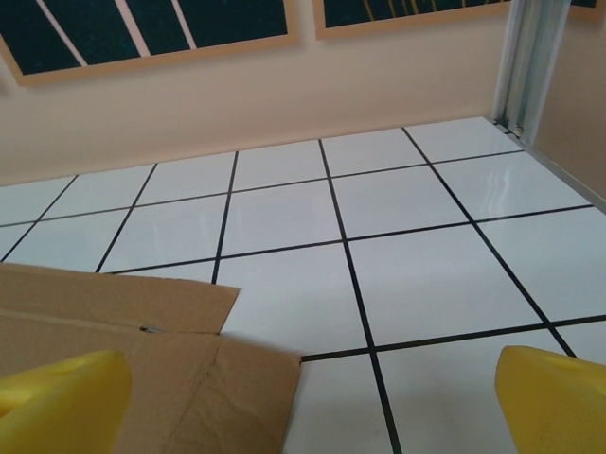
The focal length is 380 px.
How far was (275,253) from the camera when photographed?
288mm

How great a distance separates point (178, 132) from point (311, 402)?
38.8 cm

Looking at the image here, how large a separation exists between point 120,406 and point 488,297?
210 millimetres

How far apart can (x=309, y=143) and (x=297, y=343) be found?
11.03 inches

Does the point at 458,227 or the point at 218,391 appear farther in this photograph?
the point at 458,227

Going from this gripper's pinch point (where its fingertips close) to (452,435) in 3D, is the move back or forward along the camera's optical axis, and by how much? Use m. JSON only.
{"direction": "forward", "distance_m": 0.076}

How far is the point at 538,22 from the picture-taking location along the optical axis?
0.401 meters

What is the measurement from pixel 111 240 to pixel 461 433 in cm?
30.5

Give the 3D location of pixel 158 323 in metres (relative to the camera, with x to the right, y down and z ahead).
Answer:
(-0.096, 0.061, 0.247)

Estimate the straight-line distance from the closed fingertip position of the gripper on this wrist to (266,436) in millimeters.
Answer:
108

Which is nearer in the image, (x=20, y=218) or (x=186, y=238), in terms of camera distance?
(x=186, y=238)

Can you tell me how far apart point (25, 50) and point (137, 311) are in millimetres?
356

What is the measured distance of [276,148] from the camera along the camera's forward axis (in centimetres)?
44.2

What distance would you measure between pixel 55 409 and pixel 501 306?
0.225 metres

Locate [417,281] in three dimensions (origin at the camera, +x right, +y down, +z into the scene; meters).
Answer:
(0.076, 0.033, 0.247)

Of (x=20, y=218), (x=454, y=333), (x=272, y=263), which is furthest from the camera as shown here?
(x=20, y=218)

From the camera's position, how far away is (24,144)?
0.468 meters

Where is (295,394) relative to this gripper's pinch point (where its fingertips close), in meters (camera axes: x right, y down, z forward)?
(-0.006, 0.051, 0.101)

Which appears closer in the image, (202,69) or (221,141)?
(202,69)

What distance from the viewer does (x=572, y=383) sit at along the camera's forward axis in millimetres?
69

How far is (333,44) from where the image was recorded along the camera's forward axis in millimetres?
427

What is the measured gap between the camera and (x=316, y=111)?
1.537ft

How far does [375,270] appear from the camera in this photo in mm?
260

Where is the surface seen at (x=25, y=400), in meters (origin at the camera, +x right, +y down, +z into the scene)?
(-0.051, 0.031, 0.068)

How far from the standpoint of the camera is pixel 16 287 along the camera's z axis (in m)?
0.297

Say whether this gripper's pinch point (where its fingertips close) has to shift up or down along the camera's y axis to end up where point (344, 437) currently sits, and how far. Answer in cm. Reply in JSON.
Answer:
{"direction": "down", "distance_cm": 6.3}

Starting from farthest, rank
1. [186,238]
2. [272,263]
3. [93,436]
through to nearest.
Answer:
[186,238]
[272,263]
[93,436]
